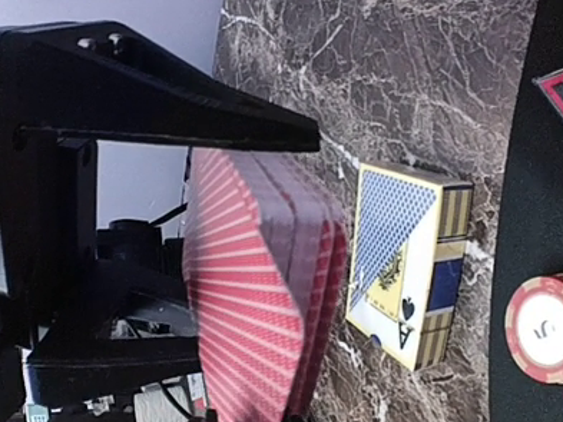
(1) How far away does the point at x=357, y=155 sit from the point where this was shot?
Solution: 292 mm
(2) How far away does the point at x=383, y=229 sit from the point where this was shot?
Solution: 239 mm
(3) How far away does the point at x=555, y=315 sit from the point where this was shot?
Solution: 154 mm
(4) How far away does the point at x=487, y=326 sit from the point where this was shot?
Solution: 201 mm
(5) How far away does the point at x=118, y=318 sit from the point where this was shot?
Solution: 163 mm
(6) How far away does the point at x=451, y=359 sit from the point where this was shot?
Solution: 223 mm
(7) What's the camera's distance to the point at x=29, y=298?
Solution: 137 mm
